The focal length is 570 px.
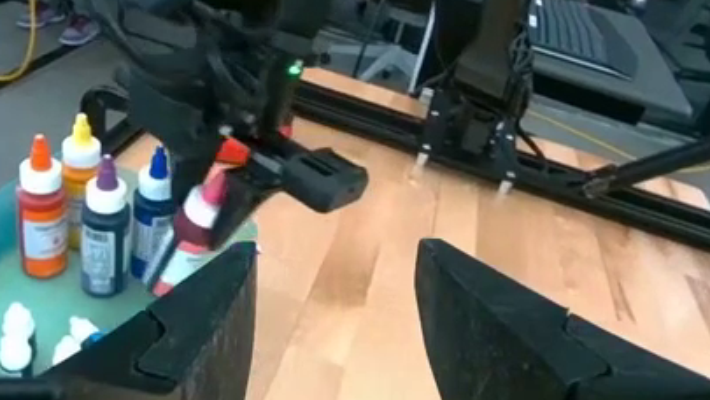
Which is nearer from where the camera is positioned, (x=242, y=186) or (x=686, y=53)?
(x=242, y=186)

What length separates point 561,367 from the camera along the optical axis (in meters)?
0.065

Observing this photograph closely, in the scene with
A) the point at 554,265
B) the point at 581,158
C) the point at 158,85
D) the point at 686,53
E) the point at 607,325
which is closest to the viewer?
the point at 158,85

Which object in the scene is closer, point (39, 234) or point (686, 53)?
point (39, 234)

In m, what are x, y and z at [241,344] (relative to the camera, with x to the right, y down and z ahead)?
(-0.017, 0.022, 0.085)

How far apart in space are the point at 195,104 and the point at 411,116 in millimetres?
532

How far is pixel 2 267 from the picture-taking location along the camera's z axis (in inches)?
16.32

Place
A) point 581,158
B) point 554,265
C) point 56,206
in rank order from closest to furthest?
point 56,206, point 554,265, point 581,158

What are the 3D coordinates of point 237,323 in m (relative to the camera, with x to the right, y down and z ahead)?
(-0.017, 0.018, 0.081)

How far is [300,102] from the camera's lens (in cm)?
75.1

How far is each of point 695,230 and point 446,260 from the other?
0.745 meters

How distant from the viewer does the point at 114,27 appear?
0.268 m

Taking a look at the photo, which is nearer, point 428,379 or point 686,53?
point 428,379

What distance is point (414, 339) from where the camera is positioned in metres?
0.483

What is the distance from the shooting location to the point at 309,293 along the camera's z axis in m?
0.492

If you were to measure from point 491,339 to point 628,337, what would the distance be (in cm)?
54.7

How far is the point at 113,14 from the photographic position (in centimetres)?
26.6

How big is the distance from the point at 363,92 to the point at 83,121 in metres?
0.519

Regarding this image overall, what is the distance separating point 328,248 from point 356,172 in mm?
226

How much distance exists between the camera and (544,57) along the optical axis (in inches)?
39.29

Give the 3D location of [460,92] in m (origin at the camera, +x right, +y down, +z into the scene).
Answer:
(0.125, -0.132, 0.700)

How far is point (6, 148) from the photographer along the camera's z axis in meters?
1.773

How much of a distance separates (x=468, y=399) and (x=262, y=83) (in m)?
0.238
